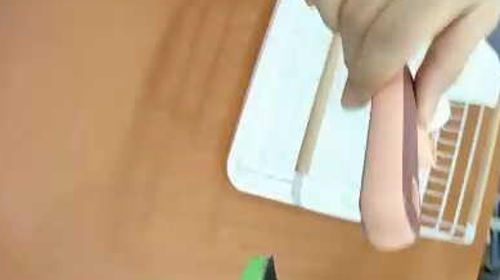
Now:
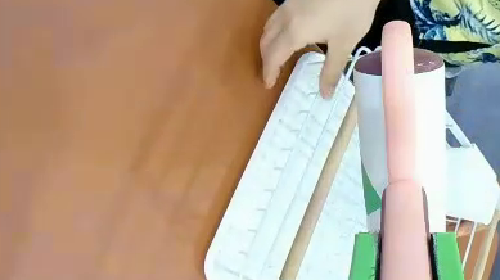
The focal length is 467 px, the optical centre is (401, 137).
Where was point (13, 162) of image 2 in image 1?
[38, 106]
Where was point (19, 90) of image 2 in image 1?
[34, 40]
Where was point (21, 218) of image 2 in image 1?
[52, 155]
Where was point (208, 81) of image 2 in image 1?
out of view
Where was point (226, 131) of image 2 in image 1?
[232, 42]
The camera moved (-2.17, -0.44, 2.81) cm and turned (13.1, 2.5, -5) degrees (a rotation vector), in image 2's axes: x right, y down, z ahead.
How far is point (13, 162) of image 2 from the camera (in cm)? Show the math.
Same point in image 1: (38, 106)
Lens distortion: too large to triangulate
Depth by eye ≈ 29.3 cm
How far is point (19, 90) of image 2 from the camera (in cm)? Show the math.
Same point in image 1: (34, 40)
Lens distortion: too large to triangulate
Depth by eye ≈ 29.6 cm
